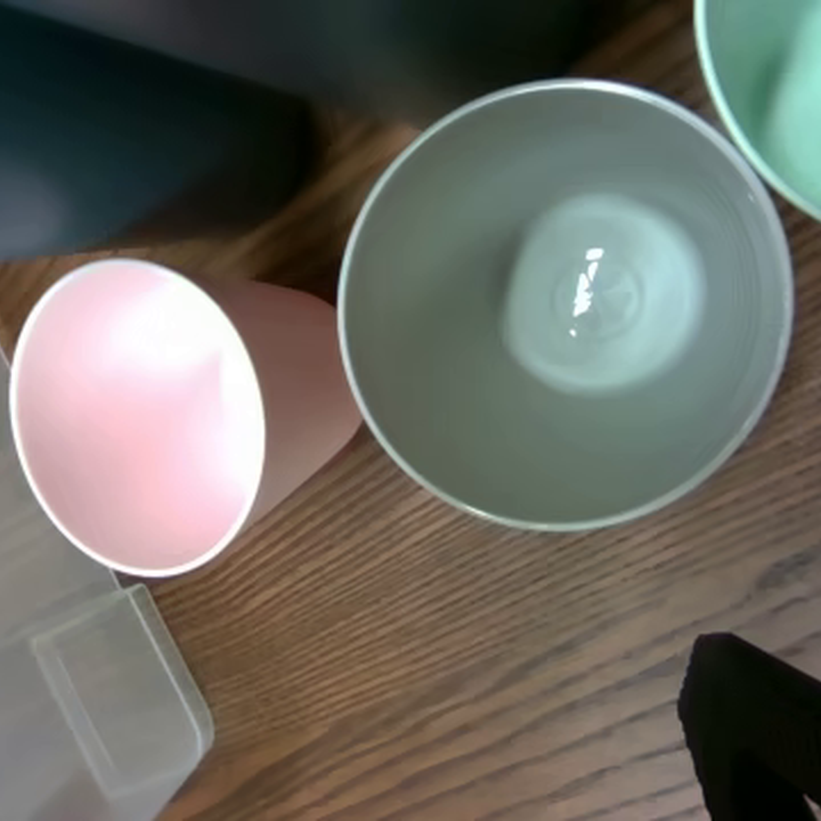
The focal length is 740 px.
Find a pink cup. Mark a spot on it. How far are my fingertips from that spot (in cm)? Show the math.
Where the fingertips would meet: pixel (320, 679), depth ≈ 9.5 cm
Pink cup: pixel (183, 409), depth ≈ 22.3 cm
Forward = object depth - fingertip depth = 22.3 - 9.5 = 12.8 cm
Right of the fingertips ≈ -4.1 cm
Down from the fingertips ≈ -3.4 cm
Straight-line distance = √(forward² + right² + down²) = √(12.8² + (-4.1)² + (-3.4)²) = 13.9 cm
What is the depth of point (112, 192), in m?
0.157
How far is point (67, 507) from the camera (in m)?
0.190
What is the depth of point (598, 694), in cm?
21.7
